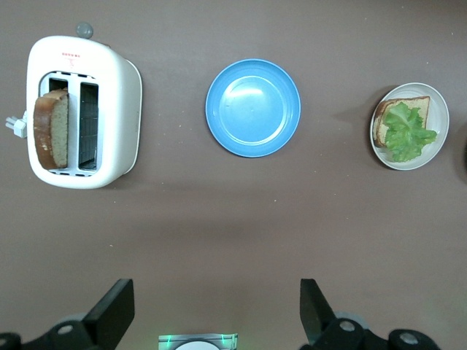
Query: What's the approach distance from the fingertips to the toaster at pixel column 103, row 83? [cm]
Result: 26.1
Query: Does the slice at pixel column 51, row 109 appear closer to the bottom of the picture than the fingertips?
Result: no
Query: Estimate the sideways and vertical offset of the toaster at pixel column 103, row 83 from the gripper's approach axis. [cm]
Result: 18.4 to the left; 17.8 up
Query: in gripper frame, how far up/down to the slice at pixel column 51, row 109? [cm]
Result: 13.3 up
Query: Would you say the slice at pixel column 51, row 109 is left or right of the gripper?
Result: left
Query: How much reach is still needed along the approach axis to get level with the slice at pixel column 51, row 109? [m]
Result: 0.208
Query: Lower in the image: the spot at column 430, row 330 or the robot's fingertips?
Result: the spot at column 430, row 330
